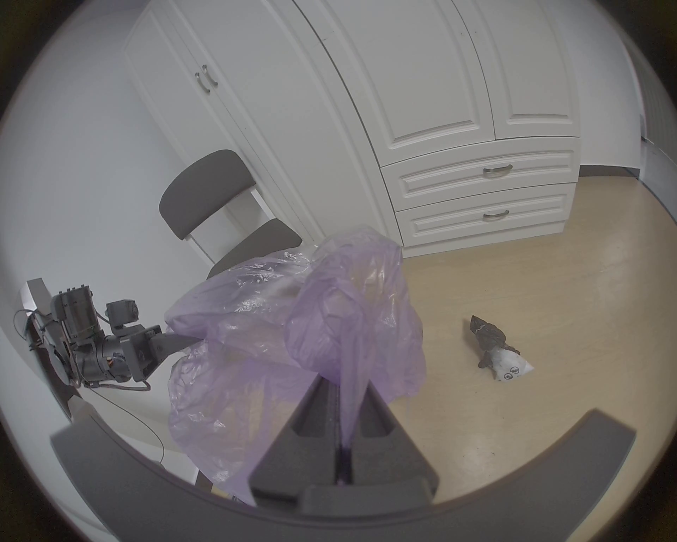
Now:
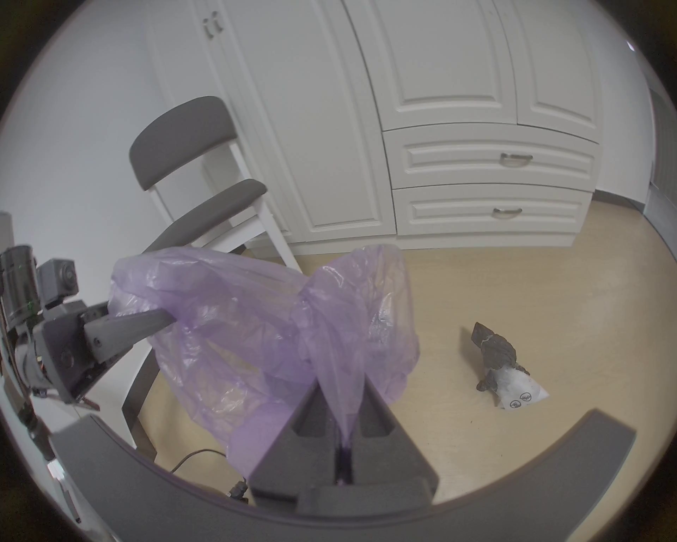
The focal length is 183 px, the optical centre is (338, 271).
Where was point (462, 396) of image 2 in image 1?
[467, 373]
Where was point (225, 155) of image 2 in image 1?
[248, 200]
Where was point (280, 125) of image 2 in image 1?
[293, 170]
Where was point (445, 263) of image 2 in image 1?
[447, 265]
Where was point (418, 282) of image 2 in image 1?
[425, 285]
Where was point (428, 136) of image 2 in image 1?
[419, 166]
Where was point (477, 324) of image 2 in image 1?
[473, 317]
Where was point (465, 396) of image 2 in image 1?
[470, 372]
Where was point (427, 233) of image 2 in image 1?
[429, 241]
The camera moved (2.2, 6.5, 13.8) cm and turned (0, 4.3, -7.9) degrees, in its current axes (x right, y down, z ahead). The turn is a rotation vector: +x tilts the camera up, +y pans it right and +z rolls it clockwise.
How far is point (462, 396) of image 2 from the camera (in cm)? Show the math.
Same point in image 1: (467, 373)
Lens distortion: too large to triangulate
Estimated depth ≈ 30.9 cm
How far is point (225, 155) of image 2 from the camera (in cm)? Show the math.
Same point in image 1: (248, 200)
Lens distortion: too large to triangulate
Estimated depth ≈ 57.2 cm
